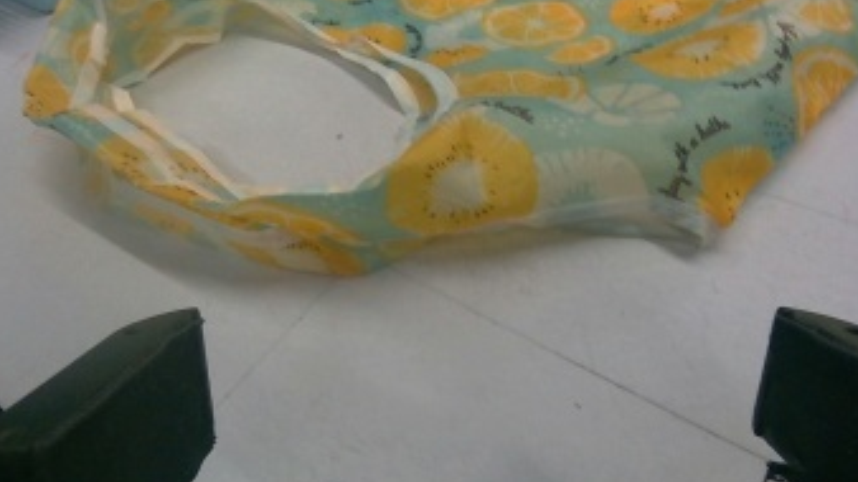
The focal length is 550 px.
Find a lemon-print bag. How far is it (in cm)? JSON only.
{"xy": [607, 107], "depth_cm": 18.8}
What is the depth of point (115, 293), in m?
0.198
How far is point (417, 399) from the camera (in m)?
0.159
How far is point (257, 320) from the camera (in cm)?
18.2
